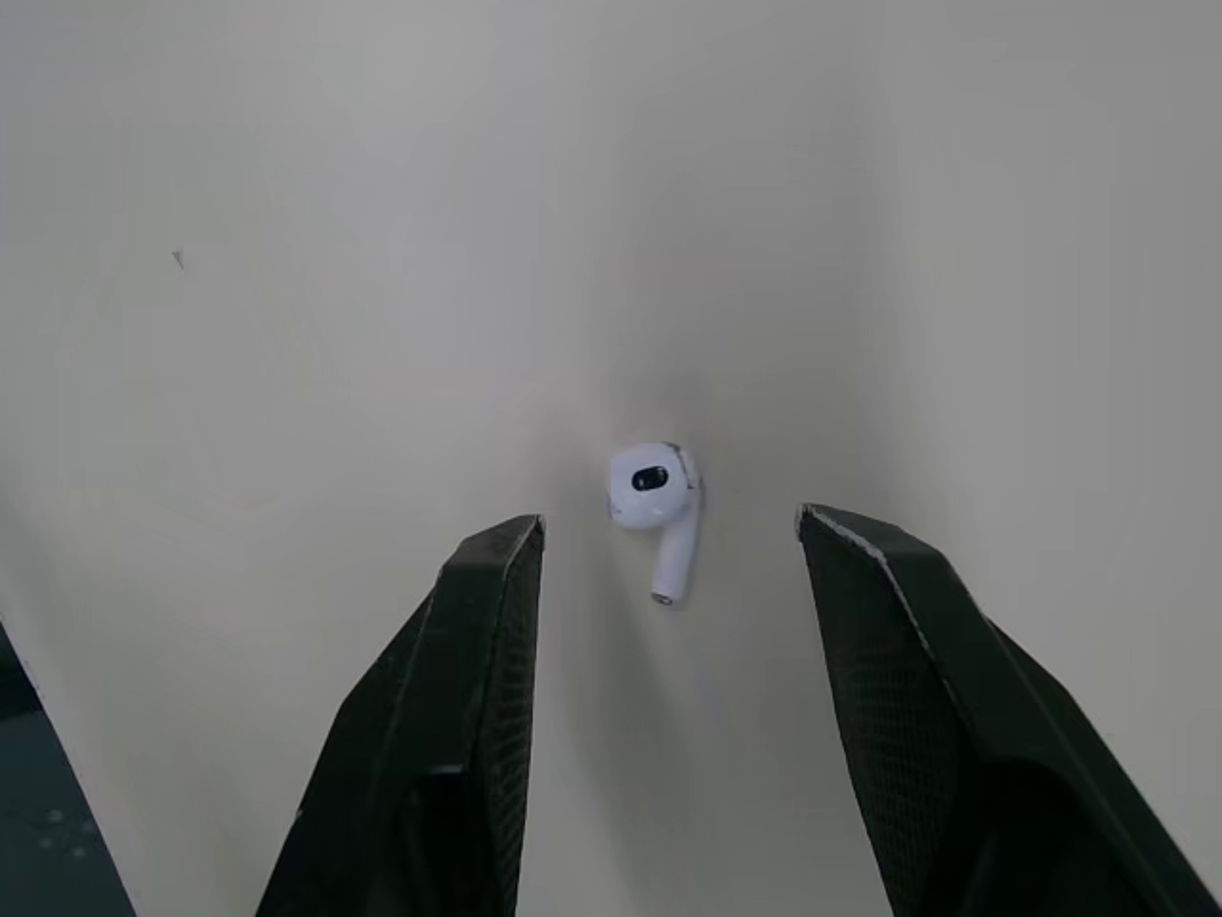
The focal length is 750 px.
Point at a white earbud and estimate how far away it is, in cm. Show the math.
Location: (655, 478)
Edges: (619, 524), (697, 524)
Span in the image = 697 - 619 = 78 px
Physical span ~ 1.4 cm
Distance = focal length * physical span / span in the image = 750 * 1.4 / 78 = 13.5 cm
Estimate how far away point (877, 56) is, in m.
0.117
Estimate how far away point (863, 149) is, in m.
0.119
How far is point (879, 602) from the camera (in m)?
0.075
